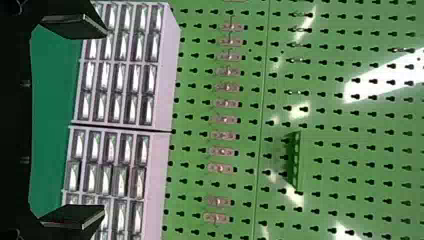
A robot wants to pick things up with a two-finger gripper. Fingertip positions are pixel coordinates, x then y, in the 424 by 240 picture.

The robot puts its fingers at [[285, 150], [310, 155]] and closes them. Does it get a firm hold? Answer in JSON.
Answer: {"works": true}

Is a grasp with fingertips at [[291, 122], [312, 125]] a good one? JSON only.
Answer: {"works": false, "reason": "misses"}

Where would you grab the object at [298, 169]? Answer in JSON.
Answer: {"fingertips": [[286, 162], [309, 160]]}

